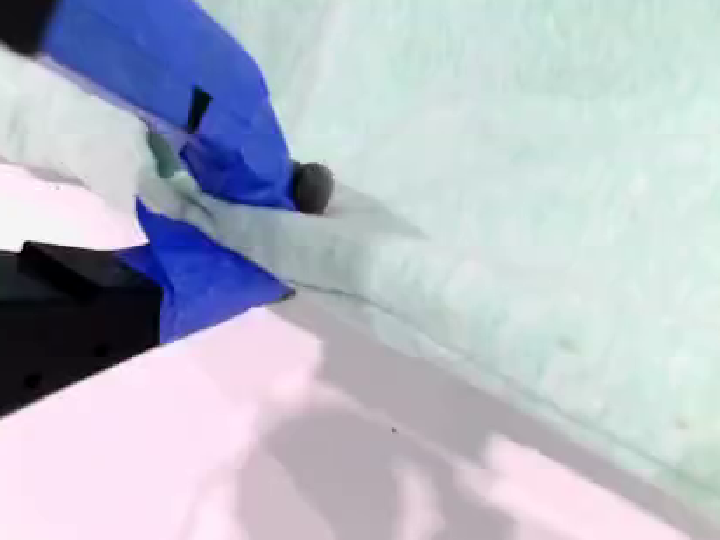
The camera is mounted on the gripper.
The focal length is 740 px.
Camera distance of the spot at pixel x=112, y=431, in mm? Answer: Somewhere near 190 millimeters.
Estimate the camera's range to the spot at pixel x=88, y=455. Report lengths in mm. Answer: I'd say 193 millimeters.
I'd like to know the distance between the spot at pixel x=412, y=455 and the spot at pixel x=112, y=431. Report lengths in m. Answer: About 0.086 meters.
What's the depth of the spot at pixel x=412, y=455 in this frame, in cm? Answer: It's 14.6 centimeters away.
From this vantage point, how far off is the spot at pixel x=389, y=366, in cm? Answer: Around 15.3 centimeters.
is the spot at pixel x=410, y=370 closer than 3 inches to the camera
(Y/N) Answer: N
